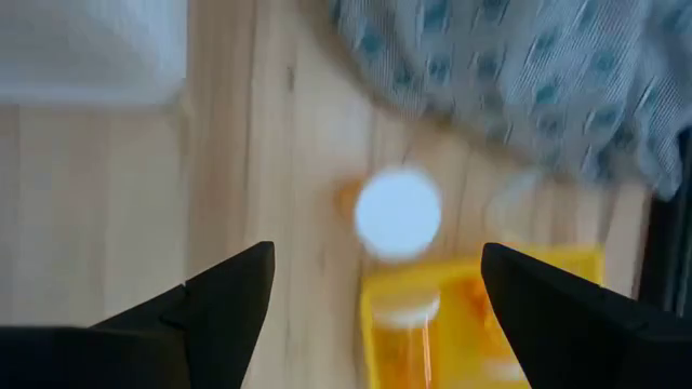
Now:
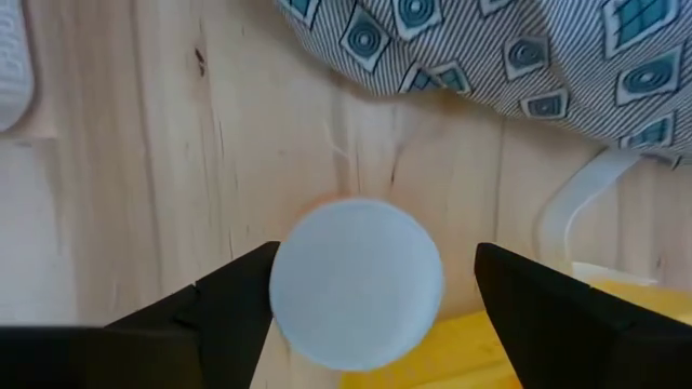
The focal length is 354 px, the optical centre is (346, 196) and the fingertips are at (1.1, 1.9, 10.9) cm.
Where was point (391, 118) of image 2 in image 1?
[405, 130]
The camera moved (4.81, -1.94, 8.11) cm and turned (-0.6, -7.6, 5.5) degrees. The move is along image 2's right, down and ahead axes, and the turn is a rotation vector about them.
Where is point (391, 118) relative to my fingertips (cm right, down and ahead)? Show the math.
Match in image 1: (405, 130)
Lens distortion: small
Without the rotation = (405, 130) rotated by (0.6, 7.6, -5.5) degrees = (448, 116)
Disparity in x = 448 - 391 = 57 px
Pixels from centre = 448 - 346 = 102 px
Depth = (focal length · move right - pixels from centre · move ahead) / disparity = (354 · 4.81 - 102 · 8.11) / 57 = (1702.74 - 827.22) / 57 = 875.52 / 57 = 15.4 cm
Right of the camera = (x - centre x) · depth / focal length = (391 - 346) · 15.4 / 354 = 2.0 cm
Down from the camera = (y - centre y) · depth / focal length = (118 - 196) · 15.4 / 354 = -3.4 cm
From the fingertips = (right, down, depth) - fingertips = (2.0, -3.4, 15.4) - (1.1, 1.9, 10.9) = (0.9, -5.3, 4.5) cm
Between the fingers? no
